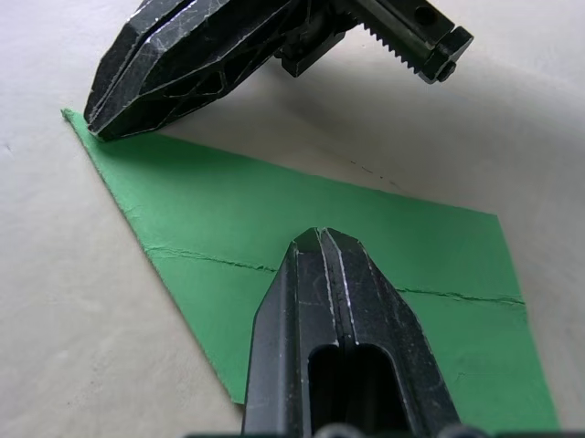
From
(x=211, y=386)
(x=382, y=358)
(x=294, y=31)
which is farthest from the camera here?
(x=294, y=31)

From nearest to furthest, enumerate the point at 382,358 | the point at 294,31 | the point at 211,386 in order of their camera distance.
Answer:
the point at 382,358 < the point at 211,386 < the point at 294,31

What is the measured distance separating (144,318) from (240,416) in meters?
0.03

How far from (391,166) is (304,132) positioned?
3.5 cm

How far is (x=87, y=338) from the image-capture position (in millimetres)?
81

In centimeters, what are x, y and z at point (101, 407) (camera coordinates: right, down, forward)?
(-4.0, 4.0, 7.5)

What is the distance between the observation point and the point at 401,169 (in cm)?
13.6

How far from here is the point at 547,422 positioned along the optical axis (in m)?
0.09

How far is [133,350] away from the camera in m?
0.08

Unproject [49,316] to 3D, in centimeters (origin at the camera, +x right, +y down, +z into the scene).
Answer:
(-5.6, 2.3, 8.2)

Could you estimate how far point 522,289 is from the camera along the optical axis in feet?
0.39

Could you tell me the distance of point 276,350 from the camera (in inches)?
2.29

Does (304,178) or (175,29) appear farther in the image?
(304,178)

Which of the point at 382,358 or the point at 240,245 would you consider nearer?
the point at 382,358

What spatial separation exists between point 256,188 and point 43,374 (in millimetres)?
70

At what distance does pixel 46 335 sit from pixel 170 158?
0.186 ft

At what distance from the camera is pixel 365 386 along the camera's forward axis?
60 millimetres

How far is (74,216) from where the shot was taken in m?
0.10

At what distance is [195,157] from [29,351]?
65 millimetres

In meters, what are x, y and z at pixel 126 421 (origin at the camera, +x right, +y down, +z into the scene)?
(-0.035, 0.043, 0.074)

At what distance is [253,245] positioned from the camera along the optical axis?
10.1 centimetres

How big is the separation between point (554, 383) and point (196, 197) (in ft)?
0.38

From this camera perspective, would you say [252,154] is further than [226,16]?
Yes
